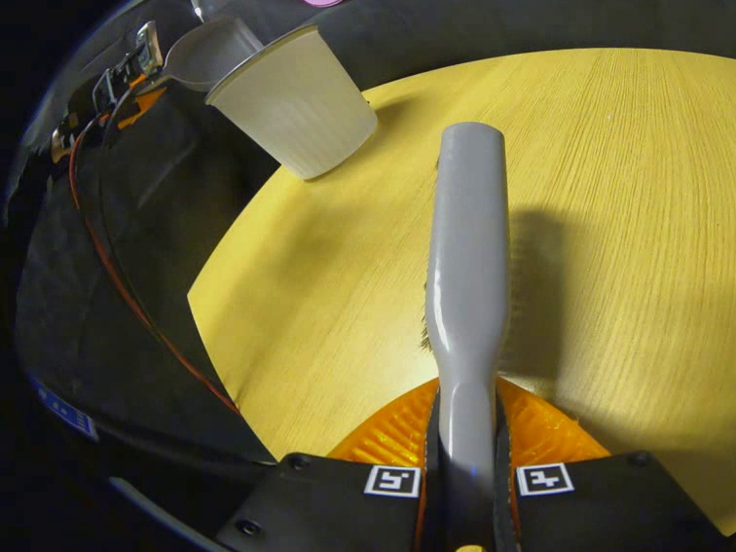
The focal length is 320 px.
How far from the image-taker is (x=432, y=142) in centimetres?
27.1

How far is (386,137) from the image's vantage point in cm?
33.2

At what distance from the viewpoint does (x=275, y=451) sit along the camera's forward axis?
0.706ft

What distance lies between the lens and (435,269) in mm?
104

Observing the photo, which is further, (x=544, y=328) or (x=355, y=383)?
(x=355, y=383)

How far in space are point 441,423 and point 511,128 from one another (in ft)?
0.815

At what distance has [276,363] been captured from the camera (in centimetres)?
25.6

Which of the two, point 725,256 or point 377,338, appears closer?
point 725,256

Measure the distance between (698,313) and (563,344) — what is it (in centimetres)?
7.0

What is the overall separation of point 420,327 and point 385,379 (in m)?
0.041

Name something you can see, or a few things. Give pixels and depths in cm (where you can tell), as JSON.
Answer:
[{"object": "grey broom", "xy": [467, 240], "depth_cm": 10.3}, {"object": "bin", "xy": [297, 109], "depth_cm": 29.7}, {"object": "red cable", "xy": [127, 289]}, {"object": "yellow table", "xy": [672, 240], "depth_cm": 10.5}, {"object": "dustpan", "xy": [204, 51]}]

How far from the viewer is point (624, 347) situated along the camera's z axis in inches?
4.12

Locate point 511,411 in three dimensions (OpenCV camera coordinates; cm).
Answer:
(4.8, 5.5, 9.6)

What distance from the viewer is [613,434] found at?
0.090 metres

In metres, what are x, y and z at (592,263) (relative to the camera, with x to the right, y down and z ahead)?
(0.111, -0.008, 0.132)

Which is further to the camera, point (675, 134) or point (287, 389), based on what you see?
point (287, 389)

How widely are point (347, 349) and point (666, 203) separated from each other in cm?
22.2

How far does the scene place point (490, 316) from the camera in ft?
0.311
